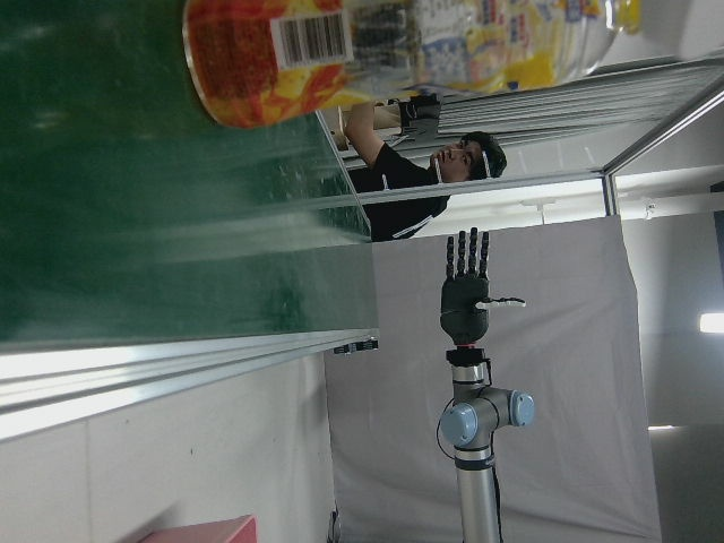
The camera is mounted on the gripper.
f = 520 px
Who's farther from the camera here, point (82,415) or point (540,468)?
Point (540,468), by depth.

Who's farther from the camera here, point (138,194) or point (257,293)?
Point (257,293), by depth.

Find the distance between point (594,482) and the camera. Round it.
Maybe 1.5 meters.

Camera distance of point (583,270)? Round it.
Depth: 1.6 meters.

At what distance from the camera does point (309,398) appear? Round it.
Point (309,398) sits about 1.4 meters away.

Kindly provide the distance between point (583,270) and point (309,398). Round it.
Looks like 0.9 meters.

